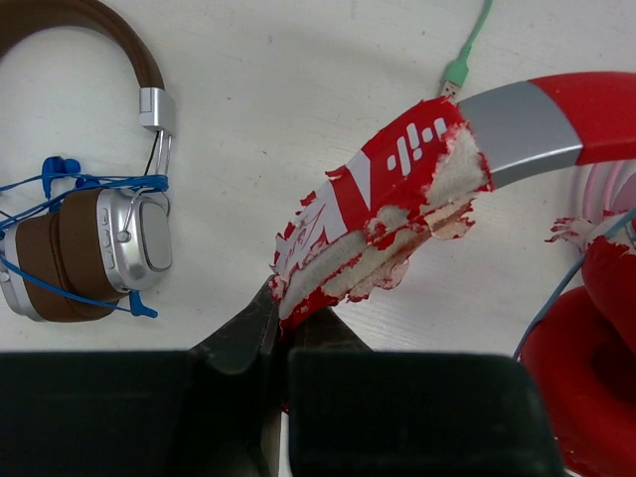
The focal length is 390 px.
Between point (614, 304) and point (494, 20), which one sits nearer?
point (614, 304)

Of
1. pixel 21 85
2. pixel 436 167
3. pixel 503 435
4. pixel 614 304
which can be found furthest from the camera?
pixel 21 85

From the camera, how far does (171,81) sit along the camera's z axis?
0.286 m

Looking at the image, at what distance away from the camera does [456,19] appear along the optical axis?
0.286 meters

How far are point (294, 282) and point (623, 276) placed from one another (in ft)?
0.319

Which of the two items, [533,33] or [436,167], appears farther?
[533,33]

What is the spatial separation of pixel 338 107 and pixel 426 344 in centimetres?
19.5

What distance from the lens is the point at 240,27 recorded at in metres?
0.284

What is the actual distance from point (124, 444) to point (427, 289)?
0.294 m

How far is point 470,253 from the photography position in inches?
11.90

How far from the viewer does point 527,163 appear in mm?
64

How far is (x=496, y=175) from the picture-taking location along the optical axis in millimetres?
65

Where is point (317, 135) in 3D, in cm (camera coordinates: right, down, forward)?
(0.5, -8.0, 29.2)

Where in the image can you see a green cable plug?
(457, 72)

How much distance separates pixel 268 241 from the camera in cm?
29.9

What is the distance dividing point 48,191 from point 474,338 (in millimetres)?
341

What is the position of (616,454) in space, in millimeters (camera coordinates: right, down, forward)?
(102, 71, 129)

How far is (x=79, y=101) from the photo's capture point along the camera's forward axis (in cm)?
28.6
